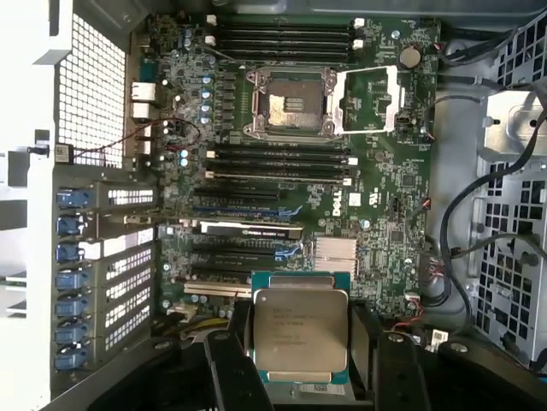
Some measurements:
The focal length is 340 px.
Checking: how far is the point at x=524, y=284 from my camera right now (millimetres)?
288
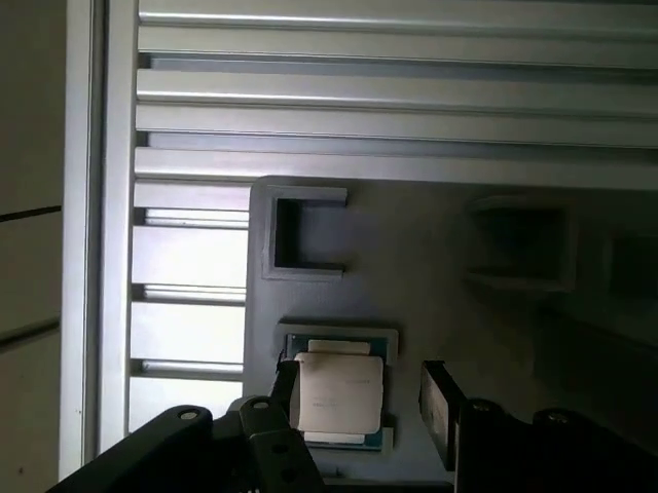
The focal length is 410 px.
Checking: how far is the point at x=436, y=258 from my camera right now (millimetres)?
201
